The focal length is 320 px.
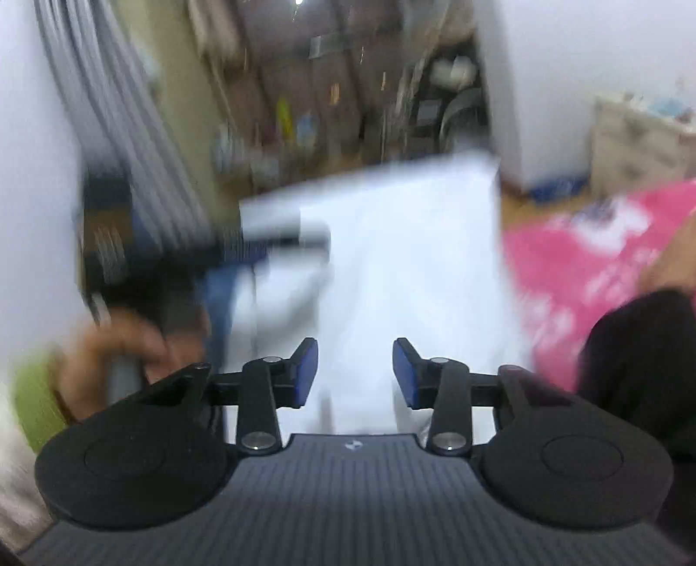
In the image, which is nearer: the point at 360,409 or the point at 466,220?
the point at 360,409

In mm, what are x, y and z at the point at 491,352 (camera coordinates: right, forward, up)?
(99, 217, -56)

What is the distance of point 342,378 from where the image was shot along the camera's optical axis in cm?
22.5

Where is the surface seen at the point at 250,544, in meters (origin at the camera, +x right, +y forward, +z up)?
(-0.015, 0.033, -0.039)

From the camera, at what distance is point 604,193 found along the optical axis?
4.161 ft

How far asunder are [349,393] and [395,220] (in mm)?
176

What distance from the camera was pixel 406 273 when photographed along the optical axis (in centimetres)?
27.4

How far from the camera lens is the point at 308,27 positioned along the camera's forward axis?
2.386 metres

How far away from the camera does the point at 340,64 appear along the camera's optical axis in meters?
2.563

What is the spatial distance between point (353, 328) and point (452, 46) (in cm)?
187.4

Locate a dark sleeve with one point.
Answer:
(644, 370)

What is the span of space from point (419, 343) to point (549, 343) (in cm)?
19.7

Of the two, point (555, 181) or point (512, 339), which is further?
point (555, 181)

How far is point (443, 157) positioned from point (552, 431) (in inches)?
81.24

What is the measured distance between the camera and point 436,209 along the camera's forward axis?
32.2 cm

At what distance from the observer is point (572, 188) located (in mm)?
1518

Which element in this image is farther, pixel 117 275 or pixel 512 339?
pixel 512 339

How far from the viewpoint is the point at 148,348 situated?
0.150 meters
